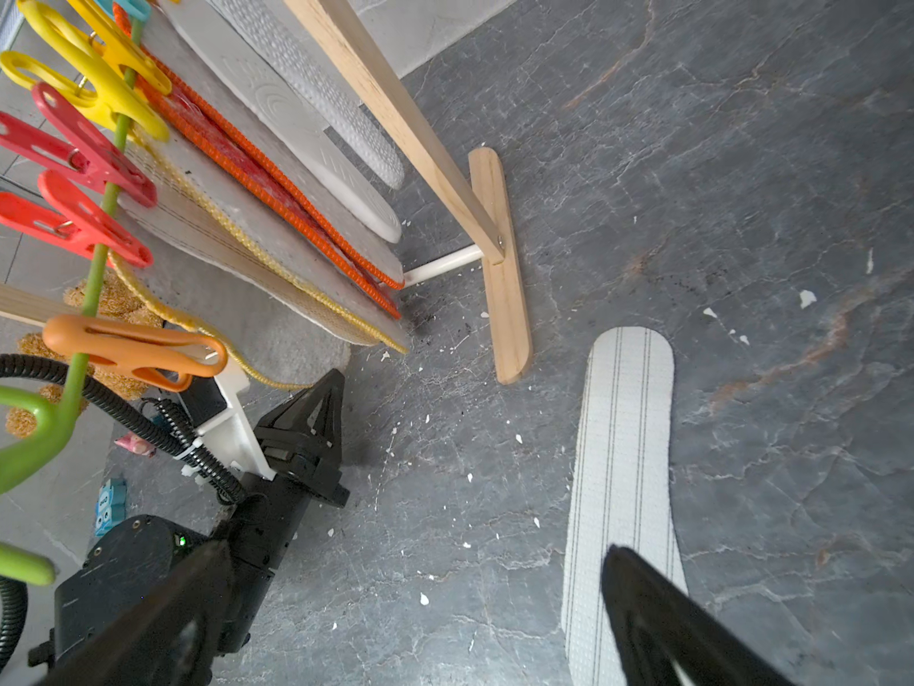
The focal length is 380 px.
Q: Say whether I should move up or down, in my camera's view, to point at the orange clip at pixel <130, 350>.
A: up
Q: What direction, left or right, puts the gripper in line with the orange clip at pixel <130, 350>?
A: left
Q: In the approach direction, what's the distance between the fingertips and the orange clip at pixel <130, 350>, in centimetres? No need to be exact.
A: 7
